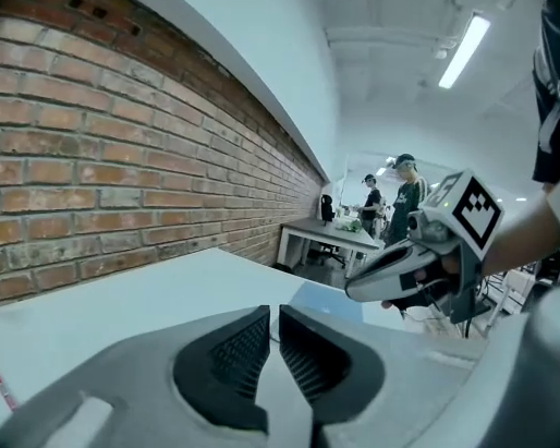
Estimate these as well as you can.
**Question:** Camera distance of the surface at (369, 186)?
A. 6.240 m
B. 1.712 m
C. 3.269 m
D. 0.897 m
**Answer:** C.

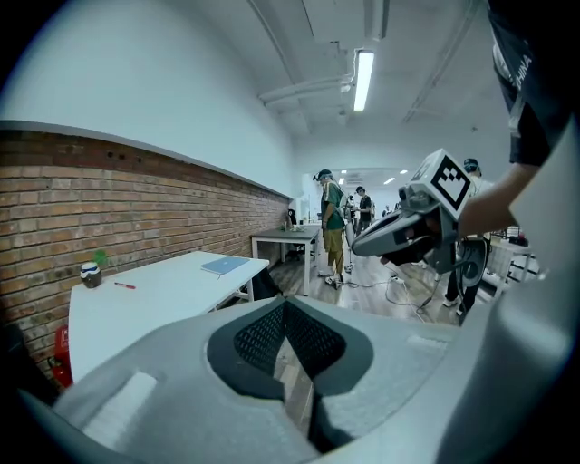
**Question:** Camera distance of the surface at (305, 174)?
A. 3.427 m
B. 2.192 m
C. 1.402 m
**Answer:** A.

